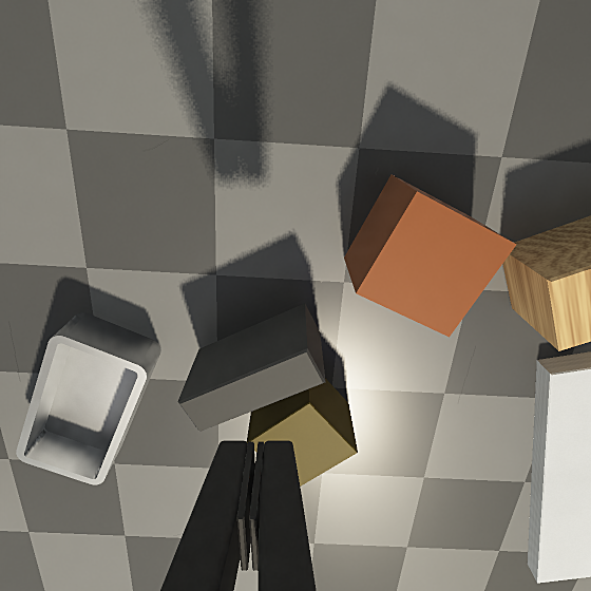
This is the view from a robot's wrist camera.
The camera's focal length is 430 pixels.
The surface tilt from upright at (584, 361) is 0°.
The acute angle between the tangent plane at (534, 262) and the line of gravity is 0°.
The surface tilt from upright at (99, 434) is 90°.
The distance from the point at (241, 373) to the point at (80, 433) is 10 cm.
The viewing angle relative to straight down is 24°.
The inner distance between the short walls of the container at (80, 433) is 6 cm.
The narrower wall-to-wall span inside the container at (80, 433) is 3 cm.
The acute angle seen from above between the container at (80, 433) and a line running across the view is 64°.
